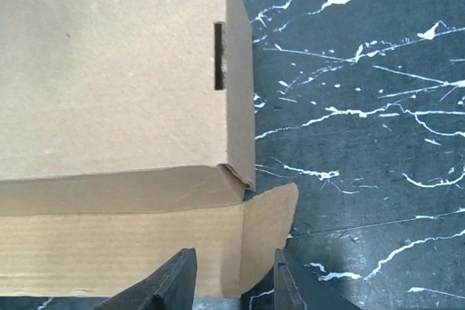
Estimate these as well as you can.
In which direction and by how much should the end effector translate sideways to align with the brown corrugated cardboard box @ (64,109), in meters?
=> 0.070 meters left
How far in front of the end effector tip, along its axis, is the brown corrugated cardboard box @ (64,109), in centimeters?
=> 5.4 centimeters
